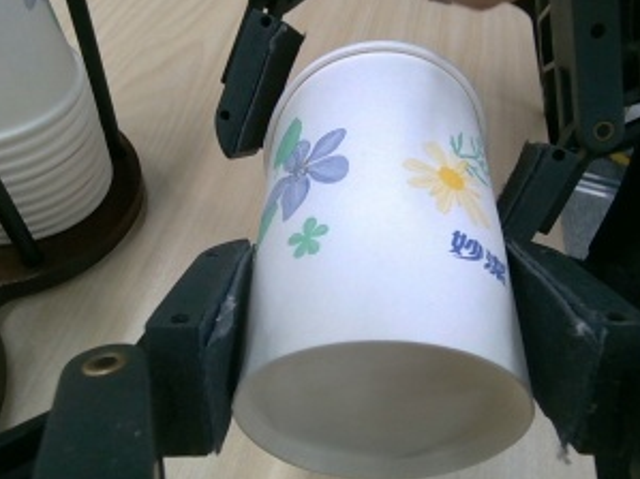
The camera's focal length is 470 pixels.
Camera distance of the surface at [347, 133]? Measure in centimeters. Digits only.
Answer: 8.6
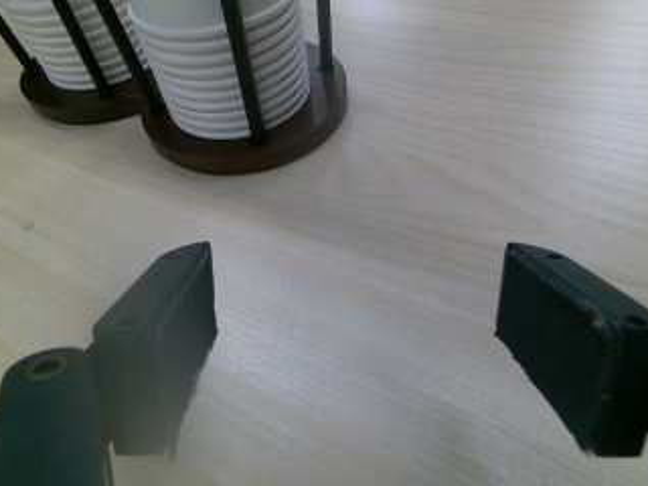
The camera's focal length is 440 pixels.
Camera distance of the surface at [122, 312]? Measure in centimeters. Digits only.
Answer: 7.0
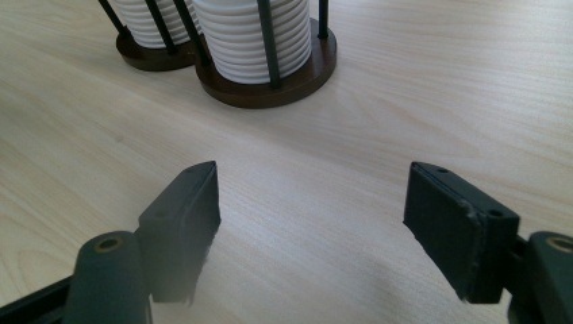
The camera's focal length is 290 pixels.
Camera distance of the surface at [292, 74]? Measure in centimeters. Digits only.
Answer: 19.7
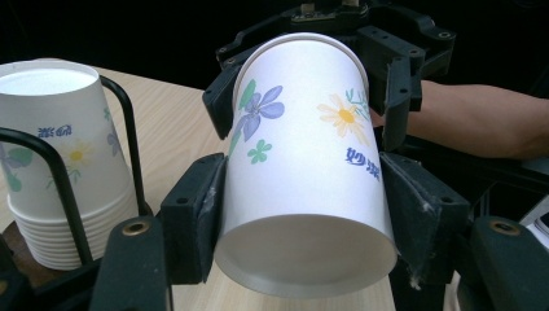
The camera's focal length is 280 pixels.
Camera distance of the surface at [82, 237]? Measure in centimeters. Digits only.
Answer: 17.1
